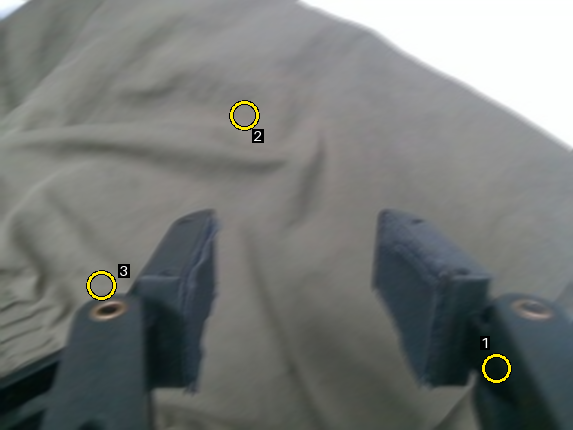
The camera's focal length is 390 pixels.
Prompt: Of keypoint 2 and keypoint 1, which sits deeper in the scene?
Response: Keypoint 2

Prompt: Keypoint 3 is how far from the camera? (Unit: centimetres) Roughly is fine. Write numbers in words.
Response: Seventeen centimetres

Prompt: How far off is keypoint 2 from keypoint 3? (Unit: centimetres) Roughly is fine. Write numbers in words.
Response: Eleven centimetres

